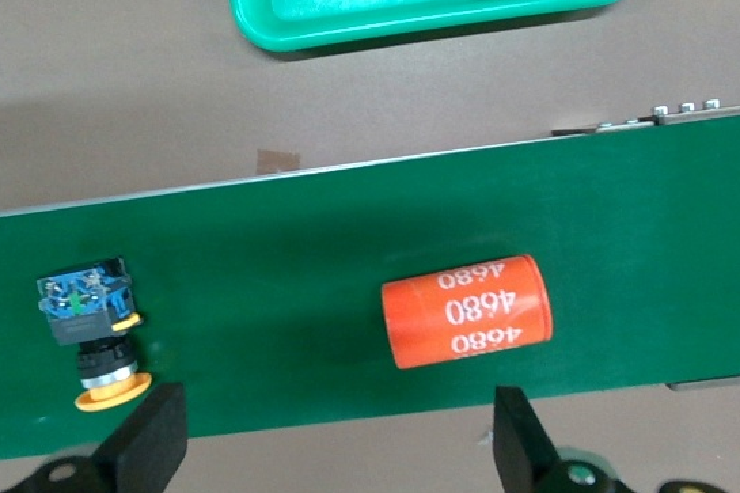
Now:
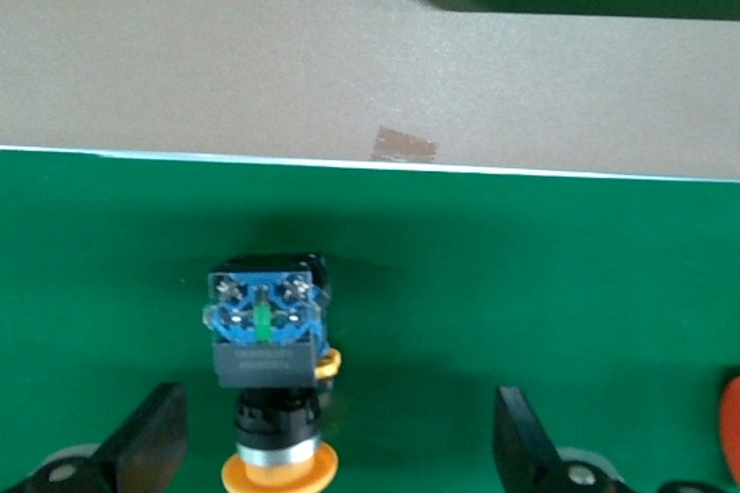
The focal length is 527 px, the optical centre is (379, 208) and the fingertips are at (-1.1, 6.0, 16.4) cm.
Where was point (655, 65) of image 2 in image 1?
[439, 73]
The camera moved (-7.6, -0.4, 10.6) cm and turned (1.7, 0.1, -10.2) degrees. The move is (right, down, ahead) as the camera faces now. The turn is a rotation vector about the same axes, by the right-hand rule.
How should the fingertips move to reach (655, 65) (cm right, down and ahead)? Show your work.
Same point in image 1: (439, 73)
Lens distortion: small
Corrected for the turn = (439, 73) rotated by (-1.7, -0.1, 10.2) degrees = (459, 102)
Shift in x = 459 - 655 = -196 px
Pixels from centre = 459 - 379 = 80 px
Depth = (focal length * move right - pixels from centre * move ahead) / shift = (527 * (-7.6) - 80 * 10.6) / (-196) = (-4005.2 - 848) / (-196) = -4853.2 / (-196) = 24.8 cm
Right of the camera = (x - centre x) * depth / focal length = (655 - 379) * 24.8 / 527 = 13.0 cm
Down from the camera = (y - centre y) * depth / focal length = (65 - 208) * 24.8 / 527 = -6.7 cm
From the fingertips = (right, down, depth) - fingertips = (13.0, -6.7, 24.8) - (-1.1, 6.0, 16.4) = (14.1, -12.7, 8.4) cm
Between the fingers? no
